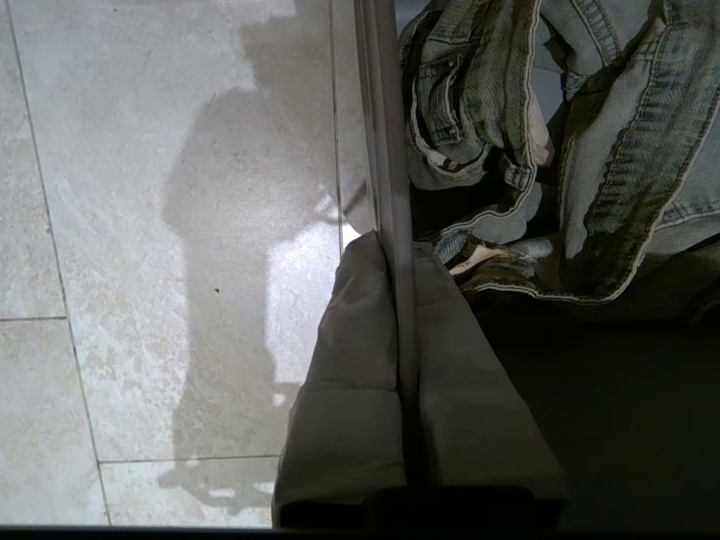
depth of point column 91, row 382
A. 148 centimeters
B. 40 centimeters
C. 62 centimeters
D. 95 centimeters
C
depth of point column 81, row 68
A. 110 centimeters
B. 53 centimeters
B
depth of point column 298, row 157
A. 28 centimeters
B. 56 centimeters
B
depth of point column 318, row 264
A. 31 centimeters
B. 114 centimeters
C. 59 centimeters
C
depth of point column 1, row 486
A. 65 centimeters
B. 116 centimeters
A
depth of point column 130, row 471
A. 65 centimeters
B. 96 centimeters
A
